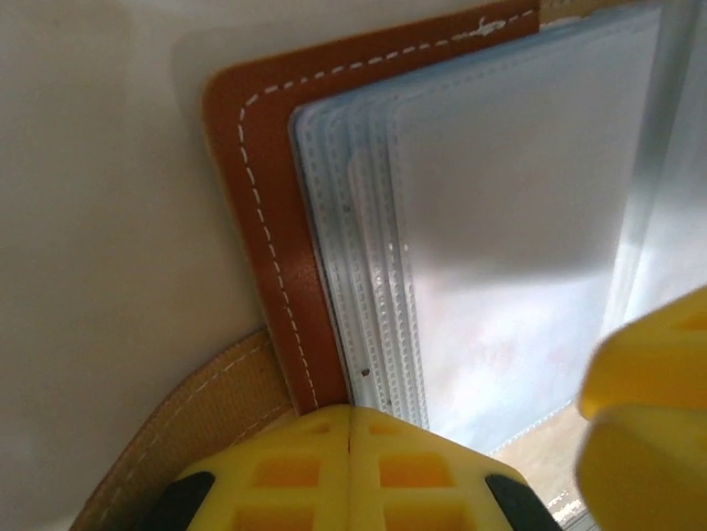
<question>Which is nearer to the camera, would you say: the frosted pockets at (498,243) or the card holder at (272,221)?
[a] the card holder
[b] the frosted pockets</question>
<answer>a</answer>
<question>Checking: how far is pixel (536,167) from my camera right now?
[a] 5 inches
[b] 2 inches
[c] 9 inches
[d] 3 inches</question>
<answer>d</answer>
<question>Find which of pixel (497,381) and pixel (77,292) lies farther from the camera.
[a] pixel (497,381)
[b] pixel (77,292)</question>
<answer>a</answer>
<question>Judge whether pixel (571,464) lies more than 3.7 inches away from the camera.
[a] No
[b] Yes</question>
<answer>b</answer>
